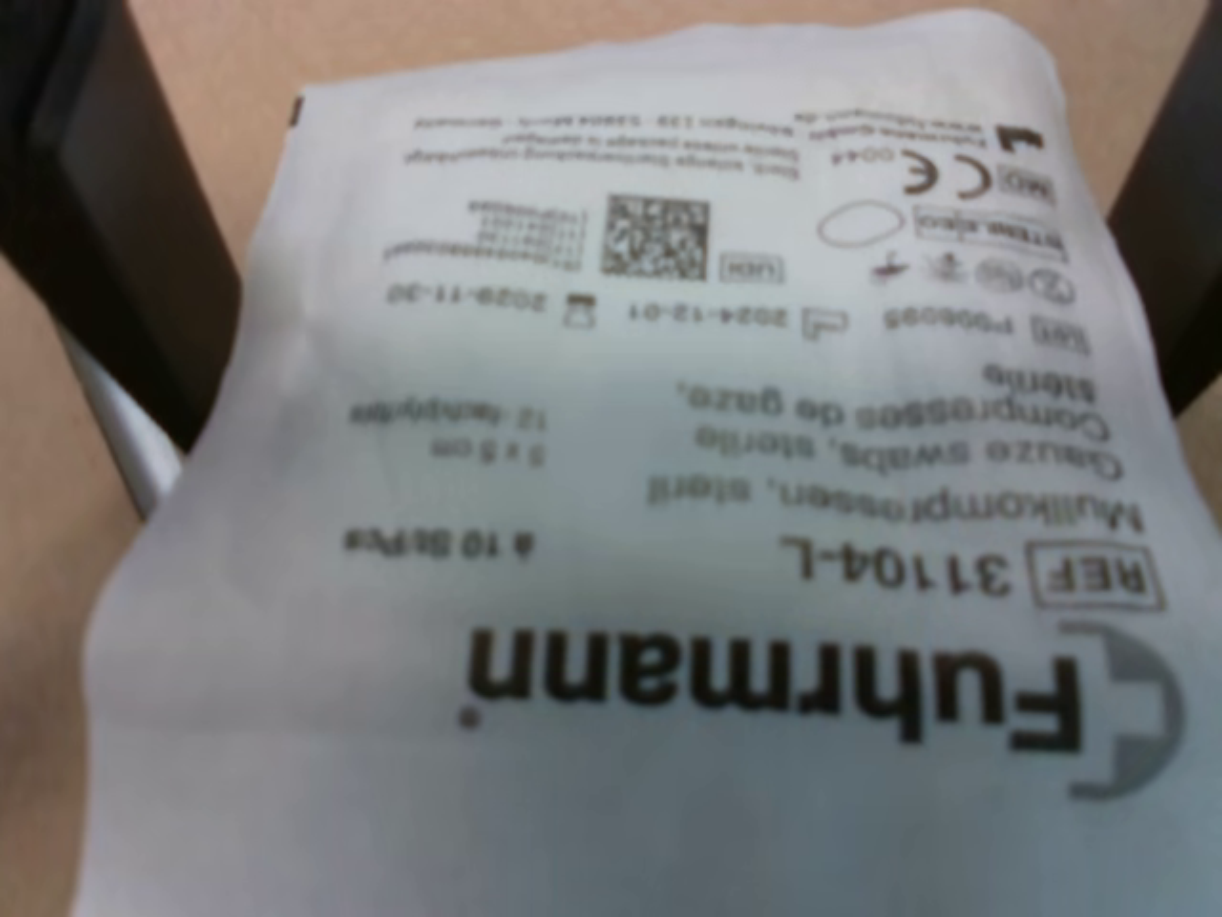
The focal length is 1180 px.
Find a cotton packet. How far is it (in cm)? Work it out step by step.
Position in the image: (650, 514)
Edges: (188, 464), (1182, 464)
Apparent size = 1182 − 188 = 994 px
True size ≈ 6.8 cm
Depth = focal length × true size / apparent size = 1180 × 6.8 / 994 = 8.1 cm
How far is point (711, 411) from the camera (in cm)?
8.0
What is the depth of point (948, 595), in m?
0.072
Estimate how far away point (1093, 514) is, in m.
0.075
